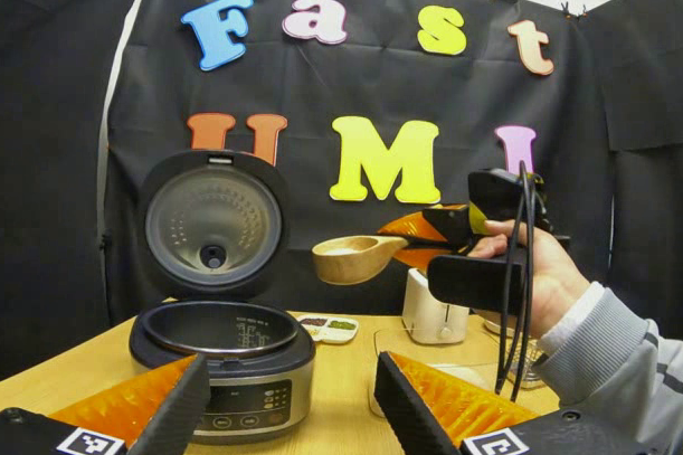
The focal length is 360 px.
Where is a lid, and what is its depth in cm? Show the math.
Position in the image: (211, 191)
Endpoints: (143, 224), (286, 224)
Size in the image = 286 - 143 = 143 px
Real size ≈ 20.8 cm
Depth = focal length · real size / size in the image = 360 · 20.8 / 143 = 52.4 cm
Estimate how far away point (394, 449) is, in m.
0.325
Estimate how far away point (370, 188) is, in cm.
105.9
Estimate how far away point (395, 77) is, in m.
1.054
